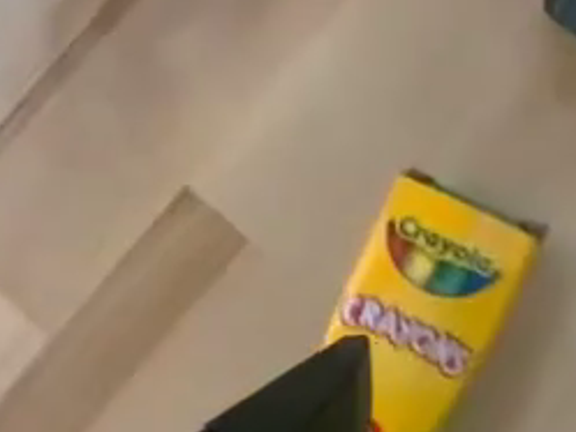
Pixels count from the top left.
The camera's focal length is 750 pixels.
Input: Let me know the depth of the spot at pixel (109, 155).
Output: 8.3 inches.
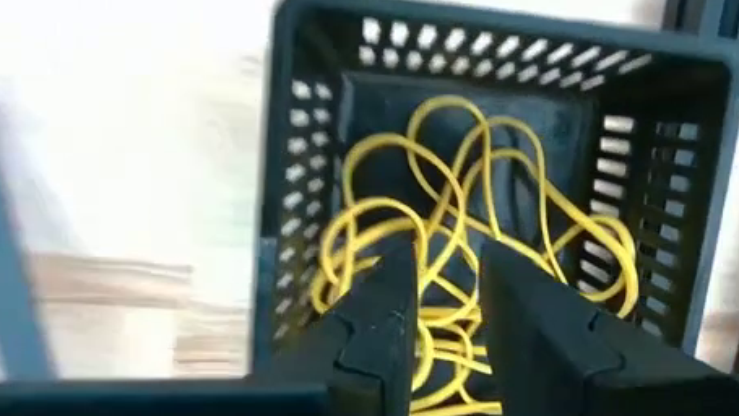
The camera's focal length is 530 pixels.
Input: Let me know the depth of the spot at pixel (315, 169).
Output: 6.2 inches.
